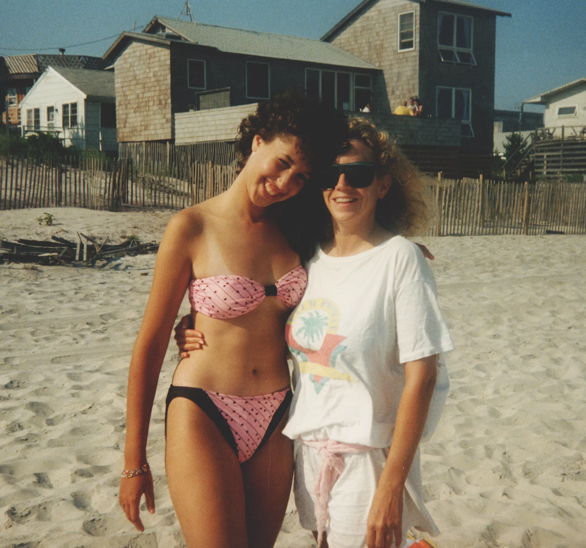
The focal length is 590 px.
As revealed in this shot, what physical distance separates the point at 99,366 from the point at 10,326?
1783 millimetres

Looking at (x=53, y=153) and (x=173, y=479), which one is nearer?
(x=173, y=479)

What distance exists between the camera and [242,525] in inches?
73.7

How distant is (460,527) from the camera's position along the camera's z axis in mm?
2979

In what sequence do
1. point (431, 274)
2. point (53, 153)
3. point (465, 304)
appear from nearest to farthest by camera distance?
point (431, 274), point (465, 304), point (53, 153)

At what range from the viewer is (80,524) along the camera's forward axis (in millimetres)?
2957

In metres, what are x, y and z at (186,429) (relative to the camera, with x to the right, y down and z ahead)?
(-0.34, 0.50, 1.91)

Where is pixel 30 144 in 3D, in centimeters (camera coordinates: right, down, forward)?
(-1009, -499, 2284)

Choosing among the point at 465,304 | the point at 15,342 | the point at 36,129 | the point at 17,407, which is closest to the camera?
the point at 17,407

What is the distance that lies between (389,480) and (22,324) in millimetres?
5788

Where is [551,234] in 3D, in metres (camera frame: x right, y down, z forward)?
(7.46, -1.15, 17.14)

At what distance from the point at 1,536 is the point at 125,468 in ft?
4.43

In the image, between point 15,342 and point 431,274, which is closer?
point 431,274

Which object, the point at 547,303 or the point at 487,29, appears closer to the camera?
the point at 547,303

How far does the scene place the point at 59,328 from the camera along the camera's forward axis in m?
6.39

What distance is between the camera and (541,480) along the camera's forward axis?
3.45 m

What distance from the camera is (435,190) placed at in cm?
1521

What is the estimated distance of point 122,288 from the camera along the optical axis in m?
8.38

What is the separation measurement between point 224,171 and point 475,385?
10543 mm

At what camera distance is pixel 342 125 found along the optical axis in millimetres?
2027

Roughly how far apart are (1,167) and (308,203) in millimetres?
14928

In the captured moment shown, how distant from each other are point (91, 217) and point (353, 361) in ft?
44.7

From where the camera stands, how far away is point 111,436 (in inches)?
156
